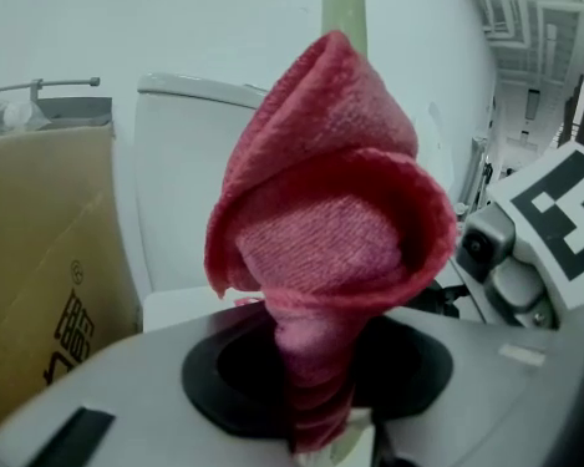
### Estimate the distance between the camera and the spot at pixel [428, 106].
640 mm

### Say which is nearer to the lens: the spot at pixel [471, 245] or the spot at pixel [458, 158].
the spot at pixel [471, 245]

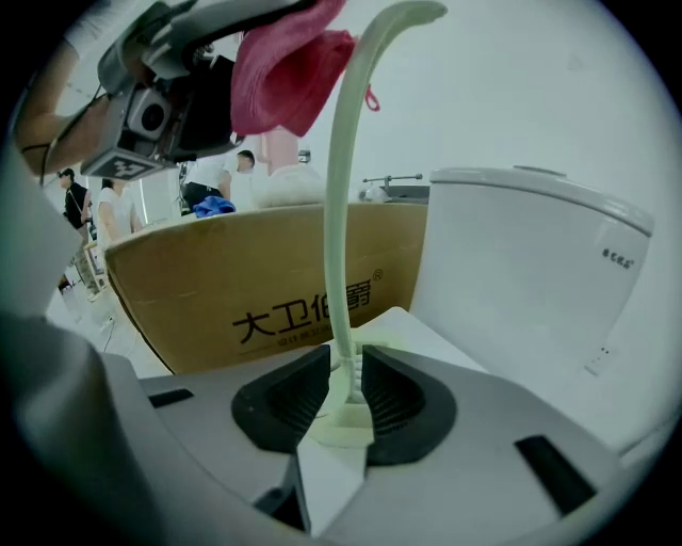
### Estimate the distance between the camera and the spot at pixel [412, 164].
498 mm

### Say which is nearer to the lens: the spot at pixel [438, 249] or the spot at pixel [382, 288].
the spot at pixel [438, 249]

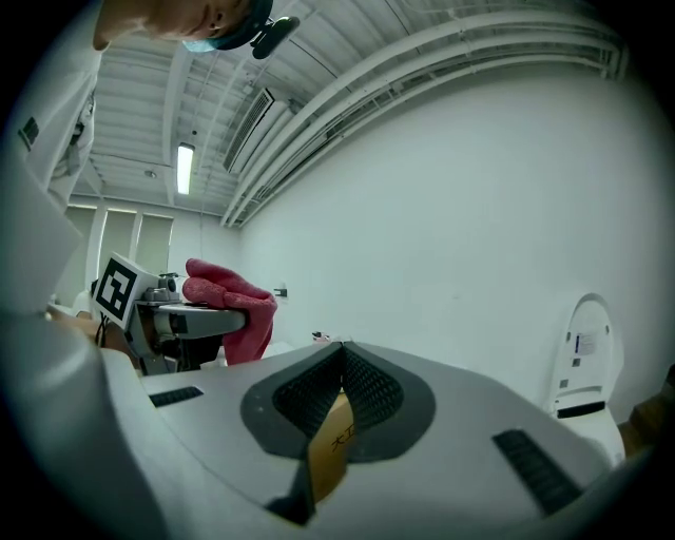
### Estimate the distance between the camera and the spot at pixel [224, 199].
2750 mm

### Say which is nearer to the lens: the spot at pixel [273, 206] or the spot at pixel [330, 331].
the spot at pixel [330, 331]

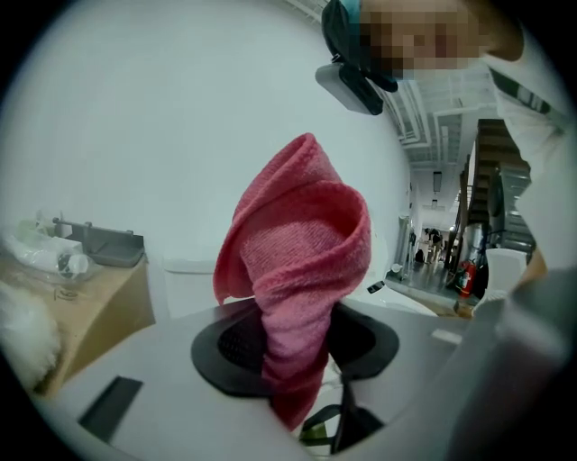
### Estimate the distance between the camera and the spot at pixel [183, 207].
354 mm

### Say which is nearer to the lens: the spot at pixel [207, 303] or the spot at pixel [410, 171].
the spot at pixel [207, 303]

